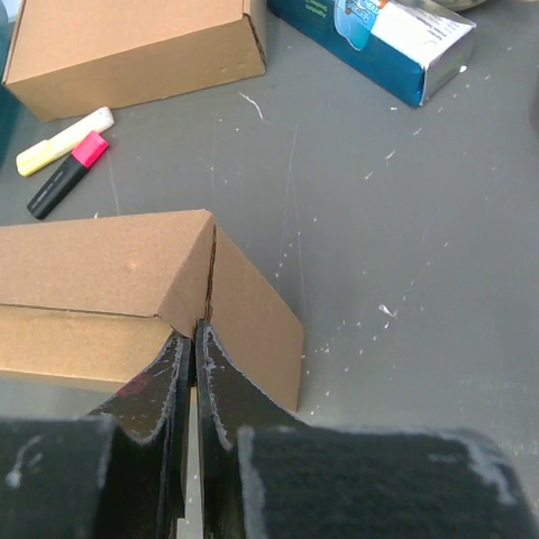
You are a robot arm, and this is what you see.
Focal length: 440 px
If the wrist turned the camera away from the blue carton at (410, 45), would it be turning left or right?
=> left
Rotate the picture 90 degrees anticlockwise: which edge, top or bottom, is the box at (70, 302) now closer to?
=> bottom
